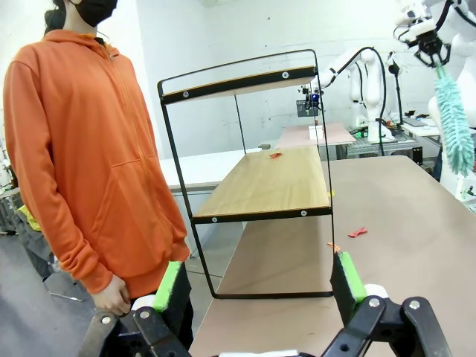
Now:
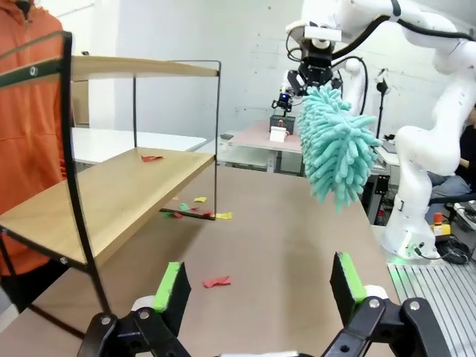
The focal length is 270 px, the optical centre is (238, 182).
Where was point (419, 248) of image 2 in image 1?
[471, 190]
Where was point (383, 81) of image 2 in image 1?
[393, 63]
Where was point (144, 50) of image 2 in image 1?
[171, 80]
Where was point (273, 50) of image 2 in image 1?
[283, 57]
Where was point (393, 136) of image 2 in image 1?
[412, 112]
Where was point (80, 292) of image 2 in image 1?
[257, 272]
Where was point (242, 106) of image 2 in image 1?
[266, 116]
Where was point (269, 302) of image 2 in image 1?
[399, 235]
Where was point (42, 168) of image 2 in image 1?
[158, 188]
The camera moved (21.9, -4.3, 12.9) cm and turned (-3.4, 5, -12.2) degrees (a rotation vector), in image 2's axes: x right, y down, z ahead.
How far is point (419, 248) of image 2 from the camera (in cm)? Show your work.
Same point in image 1: (471, 190)
Lens distortion: too large to triangulate
Estimated depth: about 70.7 cm
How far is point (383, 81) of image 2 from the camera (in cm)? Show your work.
Same point in image 1: (393, 63)
Lens distortion: too large to triangulate
Estimated depth: about 184.7 cm
